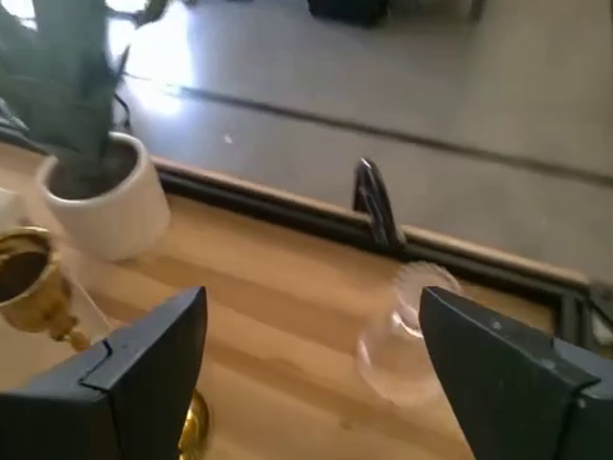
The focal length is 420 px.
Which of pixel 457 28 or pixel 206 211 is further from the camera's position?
pixel 457 28

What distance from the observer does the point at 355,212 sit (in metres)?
0.381

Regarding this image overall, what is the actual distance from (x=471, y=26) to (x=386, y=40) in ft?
1.817

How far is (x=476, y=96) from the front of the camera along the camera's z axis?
2.083 meters

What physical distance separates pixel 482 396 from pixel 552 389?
19 mm

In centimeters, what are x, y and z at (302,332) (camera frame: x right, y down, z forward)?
(-0.4, 7.9, 32.0)

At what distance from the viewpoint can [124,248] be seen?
356 mm

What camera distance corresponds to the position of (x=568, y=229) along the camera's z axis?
1.519 meters

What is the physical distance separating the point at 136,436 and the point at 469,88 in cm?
235.0

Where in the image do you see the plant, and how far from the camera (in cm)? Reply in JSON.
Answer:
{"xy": [84, 141], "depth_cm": 29.7}

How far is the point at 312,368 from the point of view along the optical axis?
0.988ft

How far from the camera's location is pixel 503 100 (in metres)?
2.057

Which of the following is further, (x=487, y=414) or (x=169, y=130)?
(x=169, y=130)

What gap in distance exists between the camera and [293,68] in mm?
2287

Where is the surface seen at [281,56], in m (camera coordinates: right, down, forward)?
(-0.147, -1.000, 2.373)

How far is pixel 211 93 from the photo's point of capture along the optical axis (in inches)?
84.17

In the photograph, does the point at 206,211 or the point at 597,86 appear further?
the point at 597,86

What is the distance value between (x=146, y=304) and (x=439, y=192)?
1482 millimetres

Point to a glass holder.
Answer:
[400, 335]

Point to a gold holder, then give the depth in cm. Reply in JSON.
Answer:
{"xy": [18, 284], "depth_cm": 13.5}
